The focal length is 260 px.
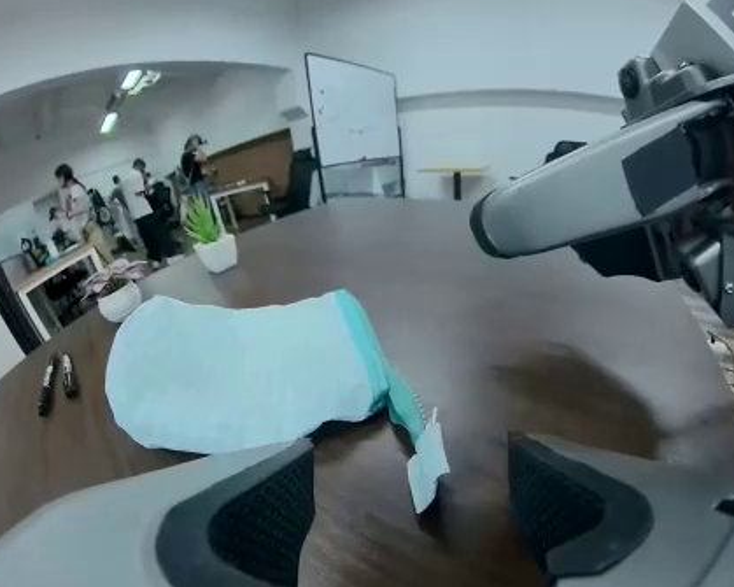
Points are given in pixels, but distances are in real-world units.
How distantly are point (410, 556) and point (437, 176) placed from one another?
318.8 centimetres

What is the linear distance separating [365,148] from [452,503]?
8.842ft

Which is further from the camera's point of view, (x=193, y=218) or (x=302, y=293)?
(x=193, y=218)

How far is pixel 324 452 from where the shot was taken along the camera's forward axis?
0.423 feet

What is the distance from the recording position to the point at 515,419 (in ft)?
0.405

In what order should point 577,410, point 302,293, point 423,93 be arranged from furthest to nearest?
point 423,93
point 302,293
point 577,410

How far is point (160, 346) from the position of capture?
157 mm

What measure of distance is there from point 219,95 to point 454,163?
413.3 centimetres

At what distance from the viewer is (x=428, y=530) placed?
0.087m

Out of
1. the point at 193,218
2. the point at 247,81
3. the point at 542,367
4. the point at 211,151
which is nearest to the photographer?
the point at 542,367

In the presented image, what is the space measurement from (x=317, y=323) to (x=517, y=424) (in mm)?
159

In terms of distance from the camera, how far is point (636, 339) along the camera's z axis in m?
0.149

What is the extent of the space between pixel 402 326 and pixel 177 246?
458.1cm

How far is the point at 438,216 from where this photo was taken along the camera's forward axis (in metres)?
0.519

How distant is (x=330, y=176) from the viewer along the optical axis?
284.2 centimetres

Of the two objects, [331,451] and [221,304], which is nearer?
[331,451]

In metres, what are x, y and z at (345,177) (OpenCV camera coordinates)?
(-0.244, -1.245, 2.771)

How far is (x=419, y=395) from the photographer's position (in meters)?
0.153

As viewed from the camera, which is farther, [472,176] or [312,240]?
[472,176]

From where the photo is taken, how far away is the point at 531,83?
1.822 metres

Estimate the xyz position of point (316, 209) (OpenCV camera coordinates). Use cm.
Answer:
(-14.5, -23.6, 73.7)

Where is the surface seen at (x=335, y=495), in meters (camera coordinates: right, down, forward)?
(-0.018, 0.096, 0.108)

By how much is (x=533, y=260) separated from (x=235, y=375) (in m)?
0.337
